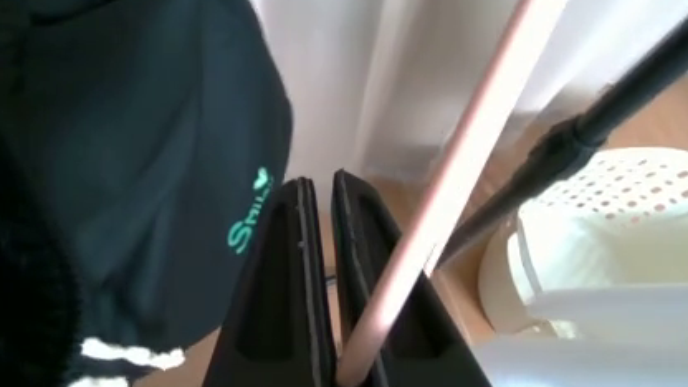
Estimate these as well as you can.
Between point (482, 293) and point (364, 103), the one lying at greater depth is point (482, 293).
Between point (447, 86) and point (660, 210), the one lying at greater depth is point (660, 210).
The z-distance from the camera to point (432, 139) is 1113 mm.
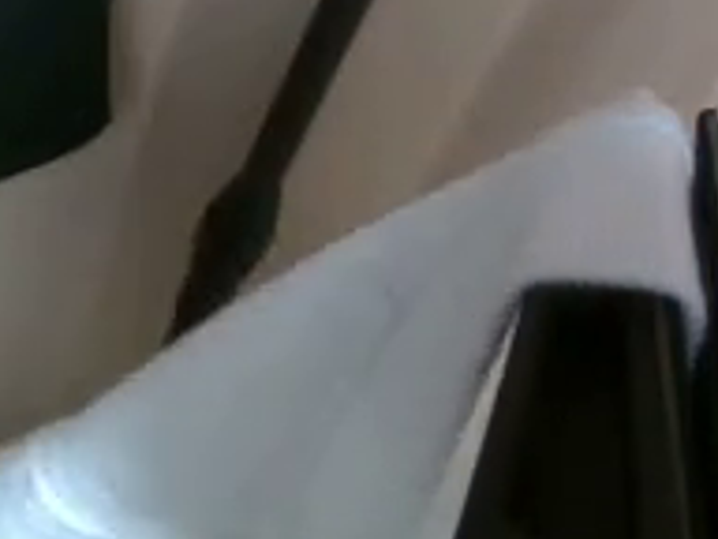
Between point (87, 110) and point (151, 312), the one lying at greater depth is point (151, 312).
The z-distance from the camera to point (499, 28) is 790 mm.
